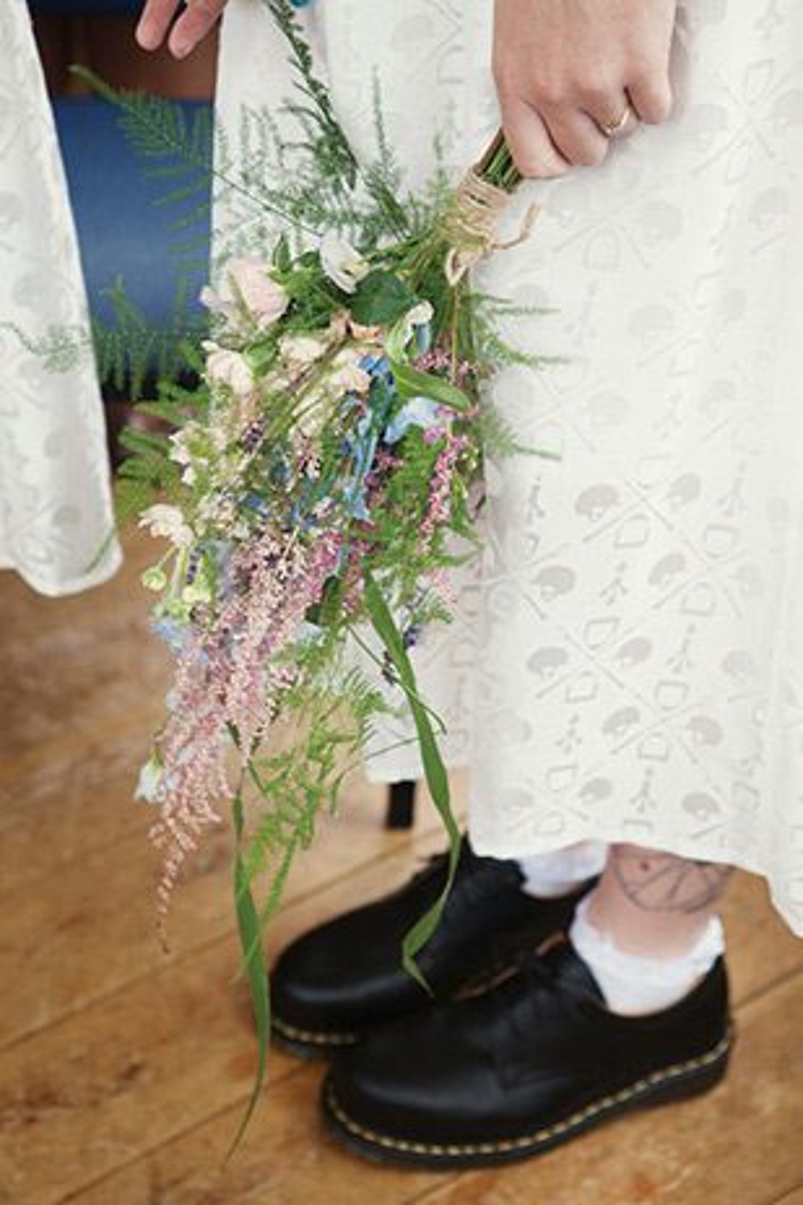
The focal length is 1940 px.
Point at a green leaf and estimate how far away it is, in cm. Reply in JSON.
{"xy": [430, 767], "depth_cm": 103.1}
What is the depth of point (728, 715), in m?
1.115
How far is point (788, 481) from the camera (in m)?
1.039
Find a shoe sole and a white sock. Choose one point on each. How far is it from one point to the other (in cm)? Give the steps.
Shoe sole: at (547, 1136), depth ≈ 122.8 cm
White sock: at (640, 972), depth ≈ 124.8 cm
Difference in the image plane ≈ 11.7 cm
Depth difference = 124.8 − 122.8 = 2.0 cm
Straight-line distance = √(difference in the image plane² + depth difference²) = √(11.7² + 2.0²) = 11.9 cm
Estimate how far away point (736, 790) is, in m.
1.132
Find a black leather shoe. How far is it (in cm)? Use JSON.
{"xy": [521, 1066], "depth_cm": 123.8}
